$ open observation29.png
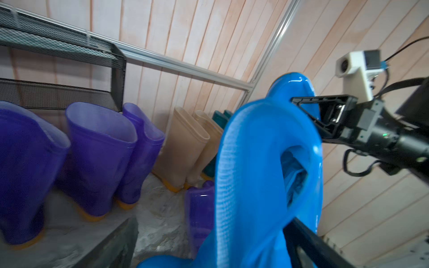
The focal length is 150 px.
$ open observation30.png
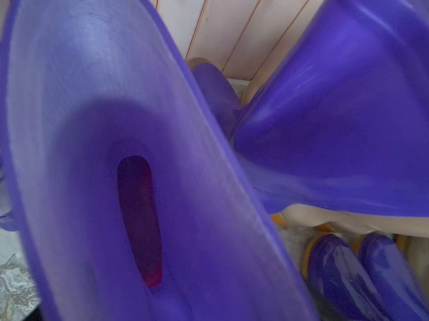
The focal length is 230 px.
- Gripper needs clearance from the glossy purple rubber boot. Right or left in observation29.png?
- Right.
